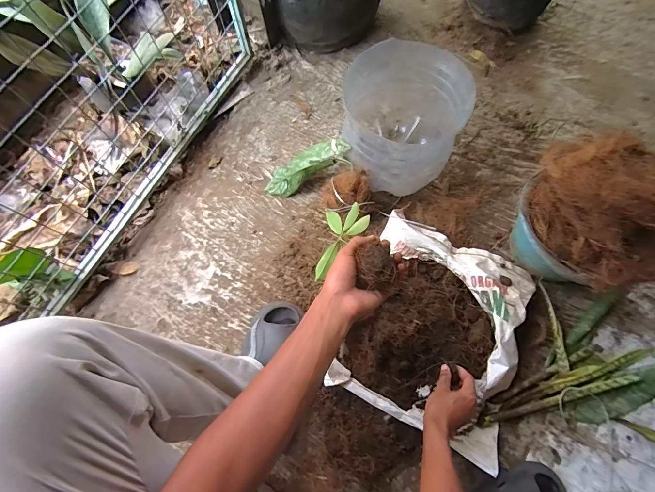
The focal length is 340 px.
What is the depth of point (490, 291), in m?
0.646
